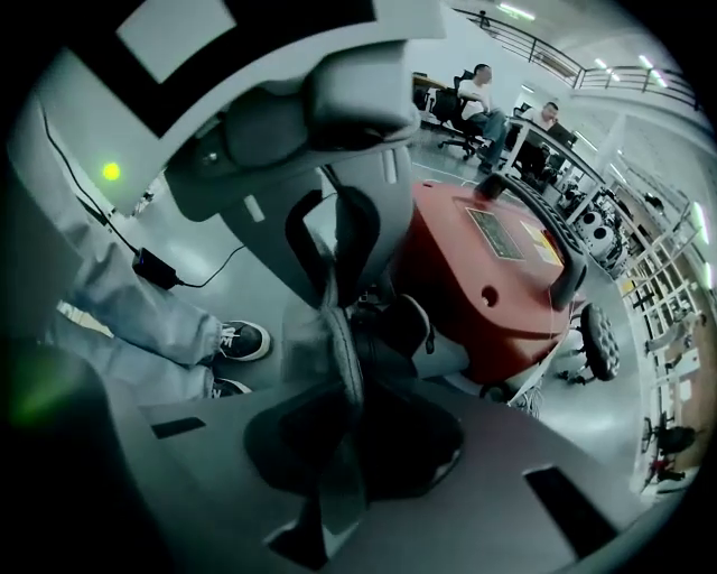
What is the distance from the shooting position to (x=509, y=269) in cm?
11.9

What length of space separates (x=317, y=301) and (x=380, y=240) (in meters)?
0.063

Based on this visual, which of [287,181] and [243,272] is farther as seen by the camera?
[243,272]

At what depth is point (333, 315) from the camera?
3.78 inches

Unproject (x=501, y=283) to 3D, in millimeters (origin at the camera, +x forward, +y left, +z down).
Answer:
(111, -111, 0)

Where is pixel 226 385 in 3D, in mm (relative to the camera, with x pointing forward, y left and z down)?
(336, 350, 266)

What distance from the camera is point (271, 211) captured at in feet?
0.275

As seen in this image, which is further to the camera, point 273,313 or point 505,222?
point 273,313

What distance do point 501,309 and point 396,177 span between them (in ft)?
0.374

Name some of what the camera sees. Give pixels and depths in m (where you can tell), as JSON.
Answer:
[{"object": "red vacuum cleaner", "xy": [499, 281], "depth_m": 0.111}, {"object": "thin grey dust bag", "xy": [322, 336]}]

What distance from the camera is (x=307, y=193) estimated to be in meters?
0.083

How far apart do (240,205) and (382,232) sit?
0.086 metres

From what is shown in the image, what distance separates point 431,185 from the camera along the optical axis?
16.6cm

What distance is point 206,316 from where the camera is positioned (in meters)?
0.371

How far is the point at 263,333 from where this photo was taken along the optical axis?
42.6 cm

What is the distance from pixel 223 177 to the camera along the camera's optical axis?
0.213ft

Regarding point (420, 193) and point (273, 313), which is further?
point (273, 313)

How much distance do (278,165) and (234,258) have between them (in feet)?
2.319
